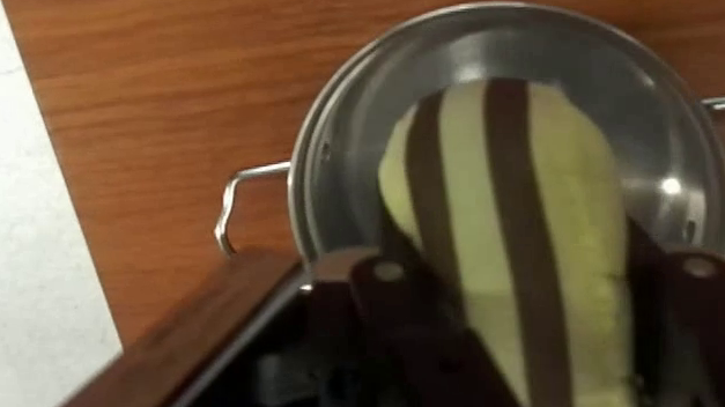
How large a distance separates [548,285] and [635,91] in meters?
0.07

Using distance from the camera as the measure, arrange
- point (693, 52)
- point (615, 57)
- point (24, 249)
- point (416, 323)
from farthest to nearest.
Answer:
point (24, 249), point (693, 52), point (615, 57), point (416, 323)

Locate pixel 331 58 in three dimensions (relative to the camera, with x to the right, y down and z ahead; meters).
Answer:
(-0.008, -0.039, 0.224)

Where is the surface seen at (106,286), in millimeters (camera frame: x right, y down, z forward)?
(-82, 26, 274)

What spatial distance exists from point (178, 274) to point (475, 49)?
0.416 feet

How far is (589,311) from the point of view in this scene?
0.12m

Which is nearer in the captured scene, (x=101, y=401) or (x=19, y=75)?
(x=101, y=401)

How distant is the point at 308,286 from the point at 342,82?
82 mm

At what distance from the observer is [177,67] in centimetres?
23.4

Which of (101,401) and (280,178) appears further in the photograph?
(280,178)

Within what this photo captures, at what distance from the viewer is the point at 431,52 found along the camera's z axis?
0.19 m

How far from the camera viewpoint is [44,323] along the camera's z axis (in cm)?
125.7

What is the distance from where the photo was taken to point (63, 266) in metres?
1.21

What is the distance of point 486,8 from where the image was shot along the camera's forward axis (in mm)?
183

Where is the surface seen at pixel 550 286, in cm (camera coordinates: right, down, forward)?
(2.8, 1.2, 12.6)

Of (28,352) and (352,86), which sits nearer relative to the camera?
(352,86)

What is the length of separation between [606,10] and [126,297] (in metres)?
0.17

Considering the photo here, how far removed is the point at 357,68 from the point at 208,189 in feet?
0.25

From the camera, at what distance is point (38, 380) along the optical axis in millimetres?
1305

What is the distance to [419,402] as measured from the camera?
96 mm

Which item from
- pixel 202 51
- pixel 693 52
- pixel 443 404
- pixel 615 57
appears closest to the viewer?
pixel 443 404

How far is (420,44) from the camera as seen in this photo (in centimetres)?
18.9

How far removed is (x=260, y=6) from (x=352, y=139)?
49 mm
